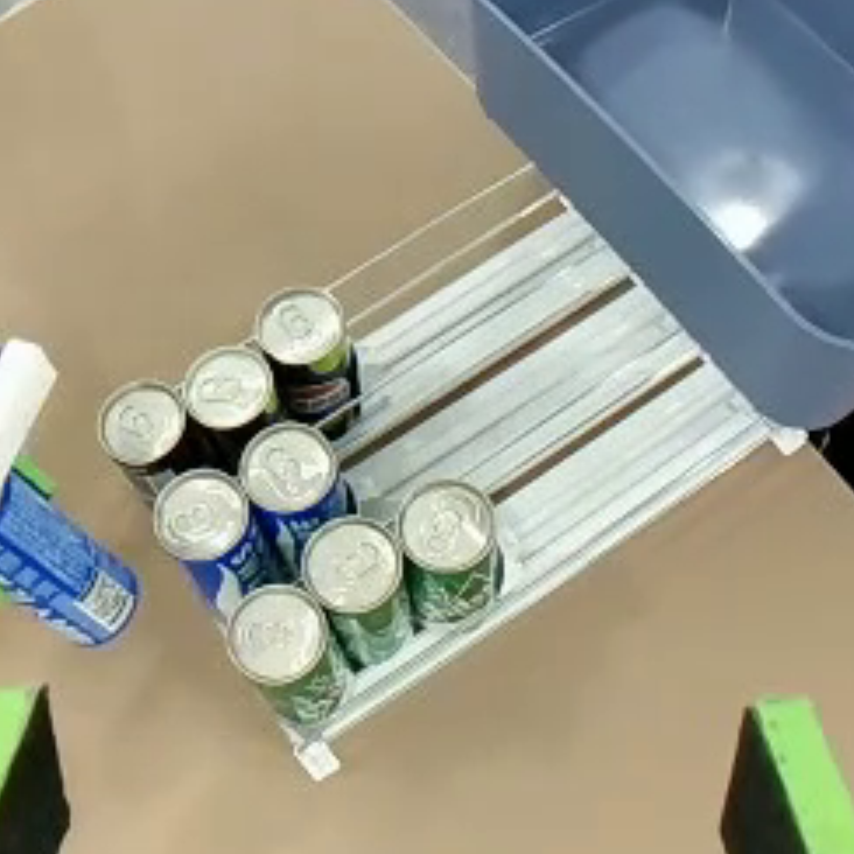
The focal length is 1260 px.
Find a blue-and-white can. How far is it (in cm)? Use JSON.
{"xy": [43, 561], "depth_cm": 58.9}
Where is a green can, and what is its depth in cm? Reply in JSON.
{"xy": [278, 638], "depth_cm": 62.6}
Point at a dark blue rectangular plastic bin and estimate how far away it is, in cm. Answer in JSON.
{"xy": [789, 131], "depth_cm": 63.1}
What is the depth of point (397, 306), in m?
0.864
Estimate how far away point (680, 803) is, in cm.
69.9
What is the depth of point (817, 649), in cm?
73.1
